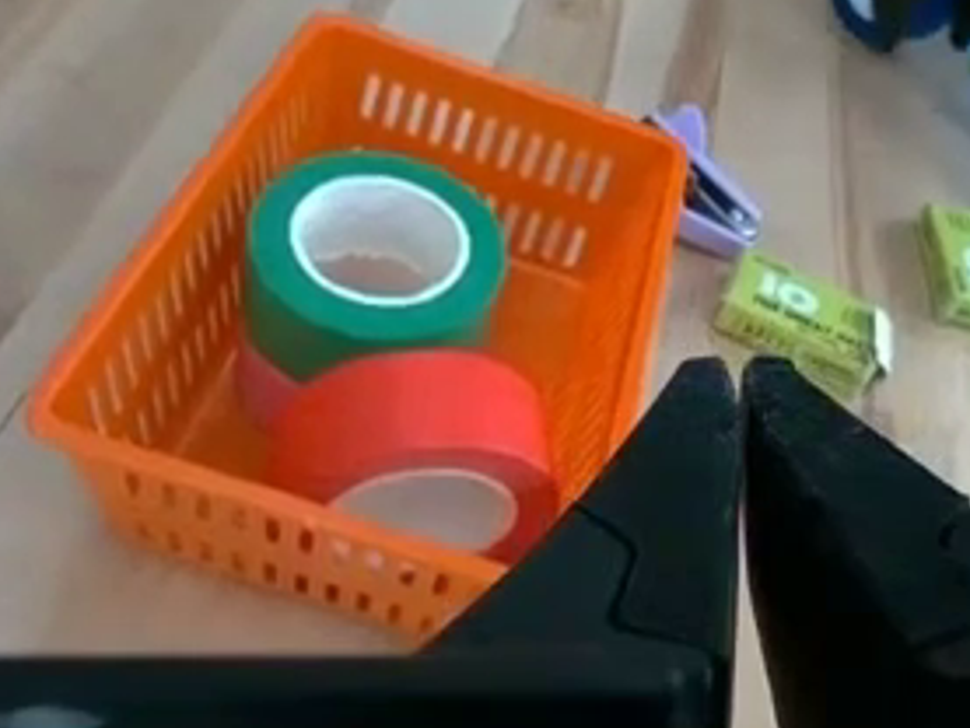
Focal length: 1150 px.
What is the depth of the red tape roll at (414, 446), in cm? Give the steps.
Actual span ≈ 5.6 cm
Edge pixels: (290, 399), (553, 474)
Span in pixels = √((553 - 290)² + (474 - 399)²) = 273 px
Distance from the camera = focal length · actual span / span in pixels = 1150 · 5.6 / 273 = 23.6 cm
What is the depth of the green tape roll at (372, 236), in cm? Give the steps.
Actual span ≈ 6.2 cm
Edge pixels: (246, 281), (500, 230)
Span in pixels = √((500 - 246)² + (281 - 230)²) = 259 px
Distance from the camera = focal length · actual span / span in pixels = 1150 · 6.2 / 259 = 27.5 cm
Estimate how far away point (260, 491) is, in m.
0.213
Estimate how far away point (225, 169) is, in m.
0.269
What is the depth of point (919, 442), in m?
0.352
